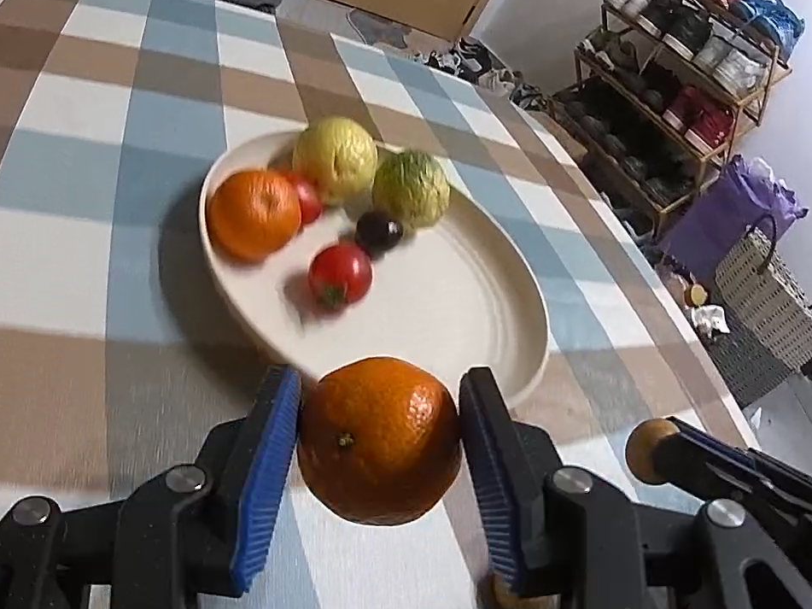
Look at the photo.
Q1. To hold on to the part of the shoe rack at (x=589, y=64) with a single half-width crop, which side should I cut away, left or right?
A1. left

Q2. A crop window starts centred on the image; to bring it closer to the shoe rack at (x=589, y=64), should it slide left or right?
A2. right

